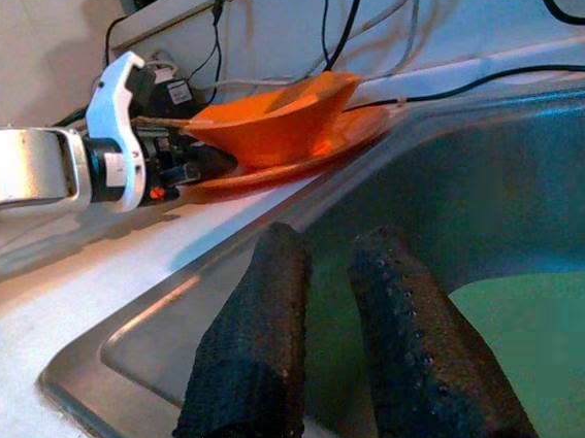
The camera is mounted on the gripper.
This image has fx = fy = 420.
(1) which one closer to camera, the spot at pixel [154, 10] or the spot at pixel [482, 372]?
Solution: The spot at pixel [482, 372].
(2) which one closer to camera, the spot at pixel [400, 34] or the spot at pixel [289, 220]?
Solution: The spot at pixel [289, 220].
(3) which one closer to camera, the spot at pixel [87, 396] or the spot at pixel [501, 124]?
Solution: The spot at pixel [87, 396].
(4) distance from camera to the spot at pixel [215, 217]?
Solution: Approximately 29.8 centimetres.
